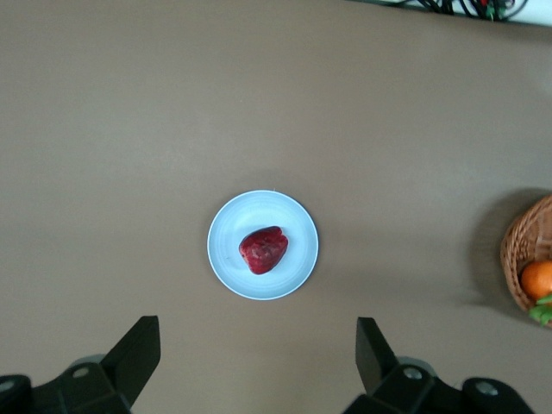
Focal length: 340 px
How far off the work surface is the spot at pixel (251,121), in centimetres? 0.0 cm
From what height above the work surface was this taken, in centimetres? 61.9 cm
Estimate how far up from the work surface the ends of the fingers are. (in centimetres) 46.0 cm
